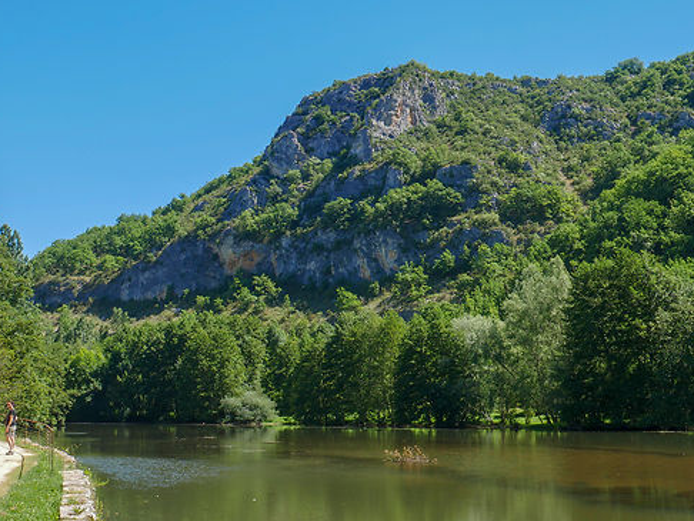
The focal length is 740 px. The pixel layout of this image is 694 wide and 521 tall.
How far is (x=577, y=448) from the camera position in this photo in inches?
1449

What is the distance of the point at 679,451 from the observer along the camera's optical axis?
1300 inches

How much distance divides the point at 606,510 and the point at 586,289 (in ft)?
129

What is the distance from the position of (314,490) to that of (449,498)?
4.57 metres

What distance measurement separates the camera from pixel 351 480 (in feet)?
83.0

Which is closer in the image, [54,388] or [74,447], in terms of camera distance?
[74,447]

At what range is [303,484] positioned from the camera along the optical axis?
24.0 meters

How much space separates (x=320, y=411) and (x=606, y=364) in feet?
109

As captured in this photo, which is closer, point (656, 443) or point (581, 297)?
point (656, 443)

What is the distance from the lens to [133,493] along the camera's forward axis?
2212 centimetres

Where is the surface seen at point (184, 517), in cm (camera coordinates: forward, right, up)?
(1749, -387, -616)

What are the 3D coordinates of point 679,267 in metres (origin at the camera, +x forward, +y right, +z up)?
(65.74, 29.95, -0.67)

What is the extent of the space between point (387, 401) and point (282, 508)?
5228 centimetres

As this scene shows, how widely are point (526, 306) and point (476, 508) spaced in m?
40.8

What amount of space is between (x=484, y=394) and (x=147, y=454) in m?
31.2

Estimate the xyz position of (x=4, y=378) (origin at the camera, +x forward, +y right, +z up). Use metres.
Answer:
(40.30, -18.47, -6.45)

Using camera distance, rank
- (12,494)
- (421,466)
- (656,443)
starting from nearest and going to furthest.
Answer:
(12,494) → (421,466) → (656,443)

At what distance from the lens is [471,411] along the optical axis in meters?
62.4

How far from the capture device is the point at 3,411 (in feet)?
139

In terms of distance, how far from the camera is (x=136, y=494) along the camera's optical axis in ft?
71.5

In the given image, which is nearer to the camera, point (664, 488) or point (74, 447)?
point (664, 488)

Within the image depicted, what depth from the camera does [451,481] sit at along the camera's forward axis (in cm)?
2411

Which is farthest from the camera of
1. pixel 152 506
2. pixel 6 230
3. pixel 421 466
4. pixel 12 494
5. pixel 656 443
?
pixel 6 230
